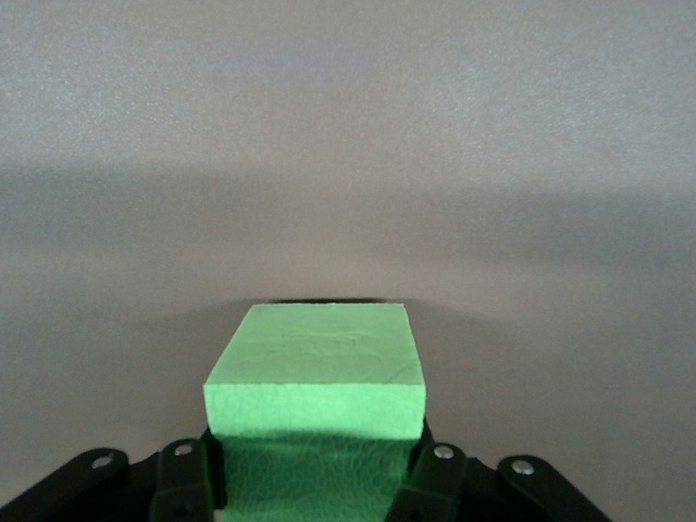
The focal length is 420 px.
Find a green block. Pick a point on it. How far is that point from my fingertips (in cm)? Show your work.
Where the fingertips would meet: pixel (324, 425), depth ≈ 16.4 cm
Green block: pixel (315, 386), depth ≈ 11.5 cm
Forward = object depth - fingertip depth = 11.5 - 16.4 = -4.9 cm
Right of the fingertips ≈ 0.1 cm
Down from the fingertips ≈ -2.9 cm
Straight-line distance = sqrt(forward^2 + right^2 + down^2) = sqrt((-4.9)^2 + 0.1^2 + (-2.9)^2) = 5.7 cm
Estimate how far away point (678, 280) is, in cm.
17.7
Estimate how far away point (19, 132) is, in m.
0.15
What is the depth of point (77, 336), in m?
0.17
